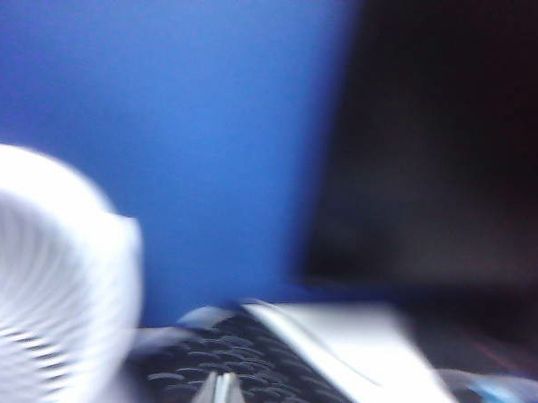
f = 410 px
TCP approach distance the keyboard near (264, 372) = 21.0 centimetres
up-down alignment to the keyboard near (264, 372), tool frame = down by 24.7 centimetres
